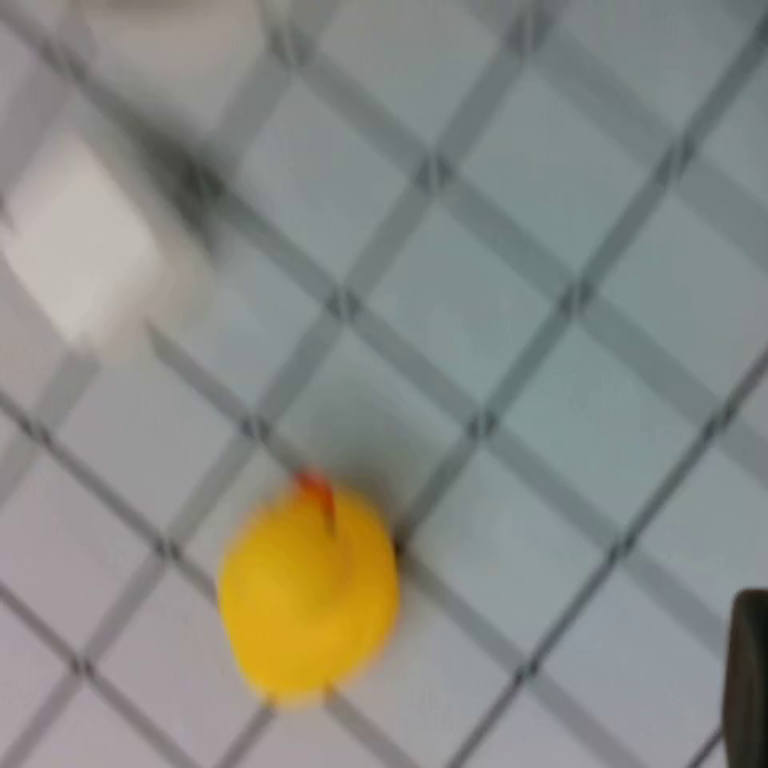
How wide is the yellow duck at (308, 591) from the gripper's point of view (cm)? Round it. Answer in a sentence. To fit around the yellow duck at (308, 591), the fingers should spread 5 cm.
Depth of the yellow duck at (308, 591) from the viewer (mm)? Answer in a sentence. The distance from the camera to the yellow duck at (308, 591) is 247 mm.
